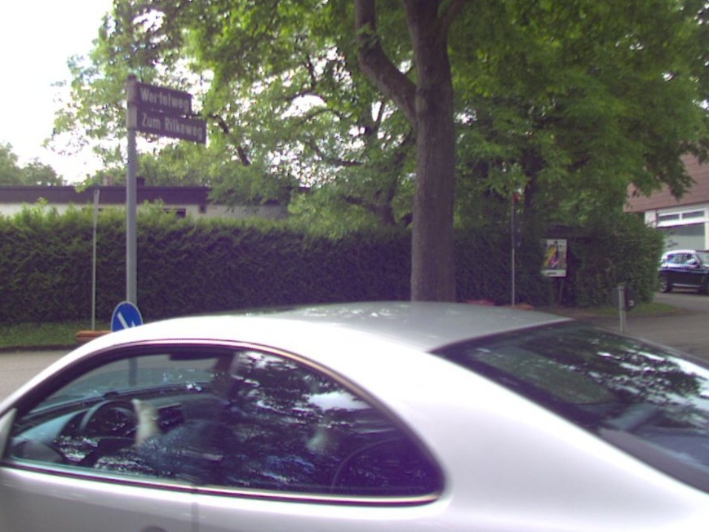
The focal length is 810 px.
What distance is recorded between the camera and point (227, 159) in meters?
33.1

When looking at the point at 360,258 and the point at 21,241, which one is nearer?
the point at 21,241

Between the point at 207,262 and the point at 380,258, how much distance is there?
15.1ft

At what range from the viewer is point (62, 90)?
2507 cm

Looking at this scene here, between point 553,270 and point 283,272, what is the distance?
8449 mm

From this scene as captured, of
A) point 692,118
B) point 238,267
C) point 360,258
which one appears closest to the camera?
point 238,267

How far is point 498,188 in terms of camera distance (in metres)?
18.6

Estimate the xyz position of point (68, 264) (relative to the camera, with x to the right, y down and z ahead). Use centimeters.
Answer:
(-603, -3, 1644)

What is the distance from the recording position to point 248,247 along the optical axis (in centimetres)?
1865

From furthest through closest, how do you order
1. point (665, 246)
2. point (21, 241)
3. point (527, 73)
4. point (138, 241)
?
point (665, 246)
point (138, 241)
point (21, 241)
point (527, 73)

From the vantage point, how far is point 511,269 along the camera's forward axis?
73.4 feet

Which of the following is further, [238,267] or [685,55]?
[238,267]

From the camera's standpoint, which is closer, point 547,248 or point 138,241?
point 138,241

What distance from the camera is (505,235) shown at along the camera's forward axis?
73.9 ft

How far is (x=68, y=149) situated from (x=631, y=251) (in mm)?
17403

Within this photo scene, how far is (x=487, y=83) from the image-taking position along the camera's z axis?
1661cm

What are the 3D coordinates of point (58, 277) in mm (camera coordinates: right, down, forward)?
(-6211, 230, 16359)

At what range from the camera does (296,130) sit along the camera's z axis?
73.9 feet

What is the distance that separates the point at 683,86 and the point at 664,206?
72.7 feet

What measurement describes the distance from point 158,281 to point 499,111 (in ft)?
28.8

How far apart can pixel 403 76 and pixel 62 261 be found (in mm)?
9302

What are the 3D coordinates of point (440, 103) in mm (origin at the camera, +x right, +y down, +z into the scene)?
(941, -1820, 9573)

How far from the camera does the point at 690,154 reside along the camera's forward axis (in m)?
32.2
